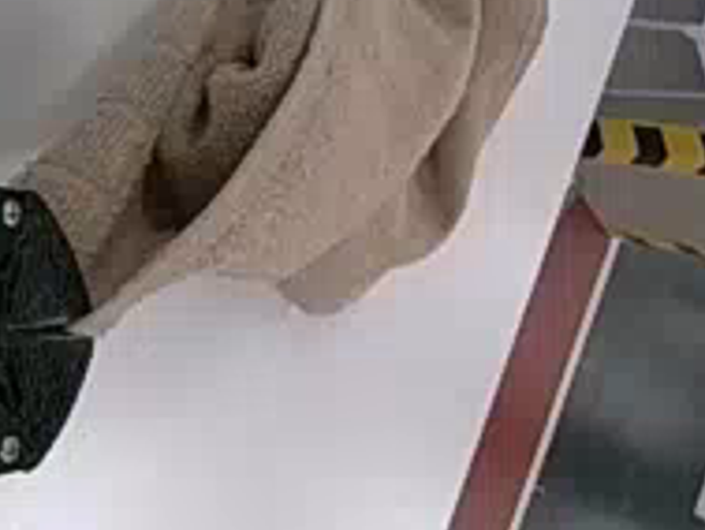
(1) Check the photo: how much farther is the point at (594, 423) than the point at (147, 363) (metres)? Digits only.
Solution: 3.230
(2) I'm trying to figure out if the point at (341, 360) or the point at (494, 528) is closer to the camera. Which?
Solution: point at (341, 360)
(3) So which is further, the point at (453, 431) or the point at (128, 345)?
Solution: point at (453, 431)
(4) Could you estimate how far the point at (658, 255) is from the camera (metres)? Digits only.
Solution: 3.760
